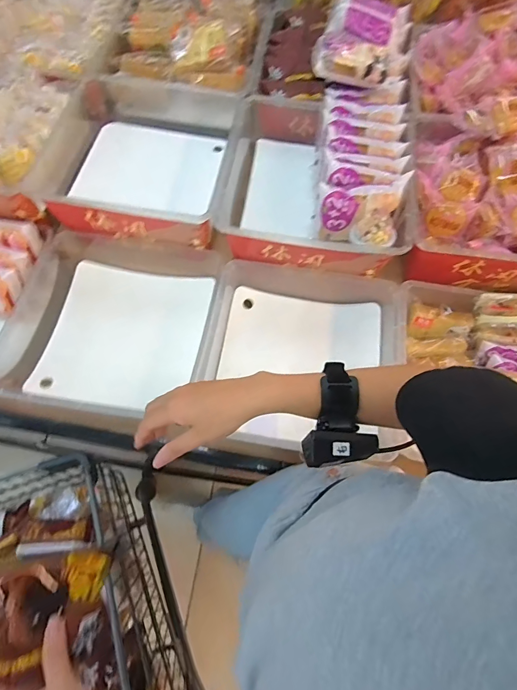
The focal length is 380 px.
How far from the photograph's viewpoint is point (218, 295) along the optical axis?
630 mm

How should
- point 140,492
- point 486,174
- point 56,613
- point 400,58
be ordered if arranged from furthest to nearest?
1. point 140,492
2. point 400,58
3. point 486,174
4. point 56,613

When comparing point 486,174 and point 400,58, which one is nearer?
point 486,174

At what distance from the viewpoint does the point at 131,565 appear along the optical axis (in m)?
0.689

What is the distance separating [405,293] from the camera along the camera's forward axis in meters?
0.630

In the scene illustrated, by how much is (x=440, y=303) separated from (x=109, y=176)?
0.651m

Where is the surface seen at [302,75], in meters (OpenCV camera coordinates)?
(0.084, -0.518, 0.727)

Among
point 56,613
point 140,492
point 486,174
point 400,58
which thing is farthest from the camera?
point 140,492

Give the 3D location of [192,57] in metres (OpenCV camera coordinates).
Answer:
(-0.125, -0.542, 0.714)

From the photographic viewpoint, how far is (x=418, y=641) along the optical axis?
0.159 metres

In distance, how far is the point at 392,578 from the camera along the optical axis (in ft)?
0.597

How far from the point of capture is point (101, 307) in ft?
2.358

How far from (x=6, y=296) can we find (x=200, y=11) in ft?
2.269

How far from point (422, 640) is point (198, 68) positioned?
87.1 cm

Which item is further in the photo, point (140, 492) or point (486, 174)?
point (140, 492)

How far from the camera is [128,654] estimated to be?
1.948 feet

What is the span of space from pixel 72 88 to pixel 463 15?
30.32 inches

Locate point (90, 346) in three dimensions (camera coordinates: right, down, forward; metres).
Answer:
(-0.314, 0.003, 0.706)

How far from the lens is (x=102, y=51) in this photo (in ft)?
2.444

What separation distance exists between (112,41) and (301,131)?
42.5cm

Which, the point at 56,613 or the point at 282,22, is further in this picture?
the point at 282,22

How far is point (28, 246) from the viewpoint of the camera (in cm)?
64.0

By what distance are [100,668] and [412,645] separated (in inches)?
22.97
